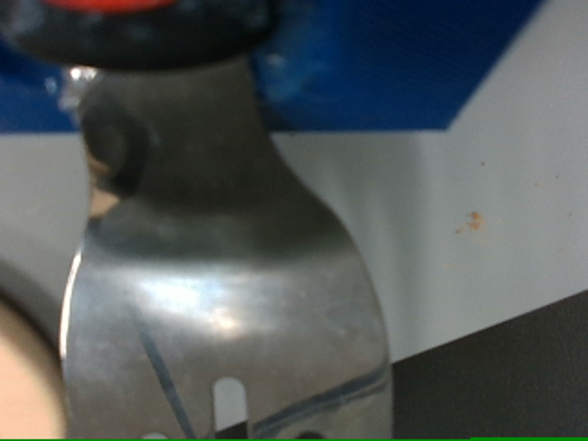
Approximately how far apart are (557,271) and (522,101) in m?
0.054

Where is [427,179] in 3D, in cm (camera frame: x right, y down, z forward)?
(3.1, -1.0, 14.0)

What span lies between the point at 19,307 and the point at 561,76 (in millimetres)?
145

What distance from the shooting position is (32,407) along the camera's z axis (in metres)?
0.142

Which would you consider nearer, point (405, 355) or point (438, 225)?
point (438, 225)

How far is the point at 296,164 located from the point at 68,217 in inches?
2.22

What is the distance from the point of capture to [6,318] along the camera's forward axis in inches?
5.32

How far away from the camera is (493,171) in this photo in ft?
0.463

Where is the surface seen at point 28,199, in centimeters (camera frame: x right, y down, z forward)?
(-6.4, -0.4, 13.3)

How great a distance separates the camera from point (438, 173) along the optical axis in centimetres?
14.0

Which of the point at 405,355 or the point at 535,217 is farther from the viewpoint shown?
the point at 405,355

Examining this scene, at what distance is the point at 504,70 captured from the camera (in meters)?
0.128

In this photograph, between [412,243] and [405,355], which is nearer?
[412,243]

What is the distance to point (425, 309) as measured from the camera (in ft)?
0.530

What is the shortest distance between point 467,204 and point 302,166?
4.5 cm

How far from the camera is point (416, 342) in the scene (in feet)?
0.551

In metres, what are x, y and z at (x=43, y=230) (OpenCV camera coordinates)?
(-0.063, 0.003, 0.137)

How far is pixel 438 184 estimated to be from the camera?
0.141m

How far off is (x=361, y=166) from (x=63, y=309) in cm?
8.7

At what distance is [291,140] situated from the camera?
0.130 metres
